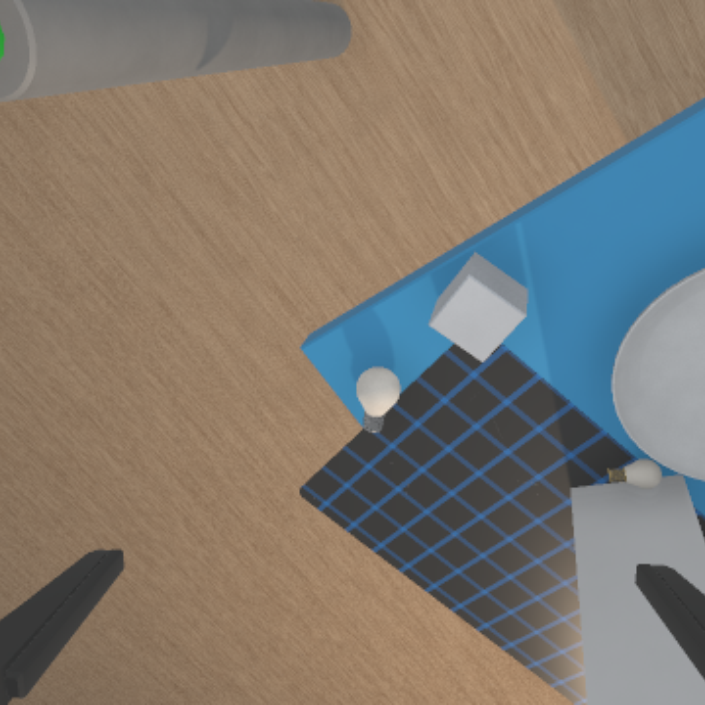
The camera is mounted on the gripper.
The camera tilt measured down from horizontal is 57°.
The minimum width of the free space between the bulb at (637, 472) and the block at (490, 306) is 0.144 m.
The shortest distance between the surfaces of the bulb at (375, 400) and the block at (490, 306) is 0.067 m.
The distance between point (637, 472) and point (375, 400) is 0.205 m.
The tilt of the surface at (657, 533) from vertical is 0°.
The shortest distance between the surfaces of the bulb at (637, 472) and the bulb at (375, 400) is 0.171 m.
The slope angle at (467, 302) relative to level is 1°.
